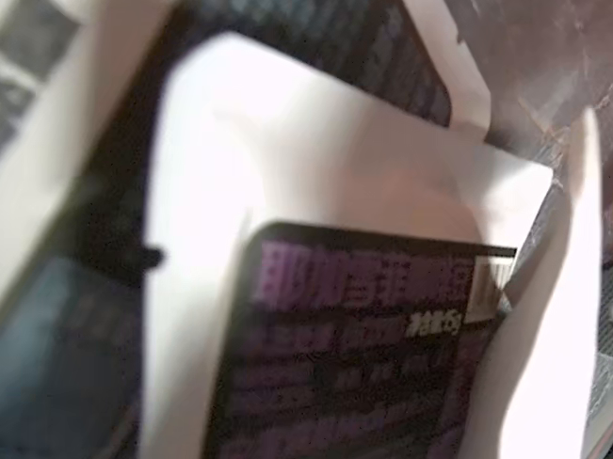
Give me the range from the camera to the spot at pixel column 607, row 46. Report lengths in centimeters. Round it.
The camera is 16 cm from the spot at pixel column 607, row 46.
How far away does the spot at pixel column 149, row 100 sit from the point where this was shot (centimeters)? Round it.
It's roughly 7 cm from the lens.
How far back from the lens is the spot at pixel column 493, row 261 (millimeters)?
Close to 112 mm.
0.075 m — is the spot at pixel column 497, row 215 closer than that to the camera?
no
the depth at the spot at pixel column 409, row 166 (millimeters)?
Around 88 mm.
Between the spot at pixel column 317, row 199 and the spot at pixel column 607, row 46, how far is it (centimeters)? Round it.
Straight line: 12 cm.
